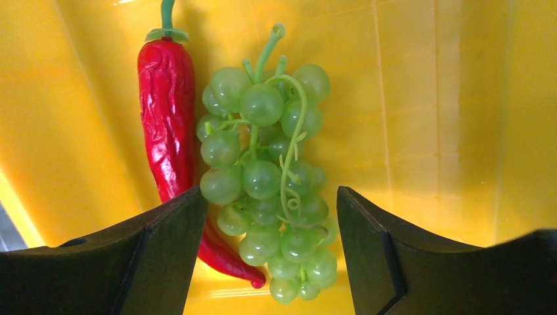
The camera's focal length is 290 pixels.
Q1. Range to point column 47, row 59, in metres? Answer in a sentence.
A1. Seen from the camera, point column 47, row 59 lies at a depth of 0.137 m.

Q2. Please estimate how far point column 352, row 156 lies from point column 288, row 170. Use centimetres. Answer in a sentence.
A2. The 3D distance between point column 352, row 156 and point column 288, row 170 comes to 4.9 cm.

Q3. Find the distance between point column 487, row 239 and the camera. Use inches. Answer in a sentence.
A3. The camera is separated from point column 487, row 239 by 6.7 in.

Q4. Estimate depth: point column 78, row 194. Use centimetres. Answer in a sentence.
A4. Point column 78, row 194 has a depth from the camera of 14.5 cm.

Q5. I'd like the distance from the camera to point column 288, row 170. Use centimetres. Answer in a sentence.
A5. The distance from the camera to point column 288, row 170 is 12.9 cm.

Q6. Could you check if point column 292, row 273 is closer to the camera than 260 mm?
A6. yes

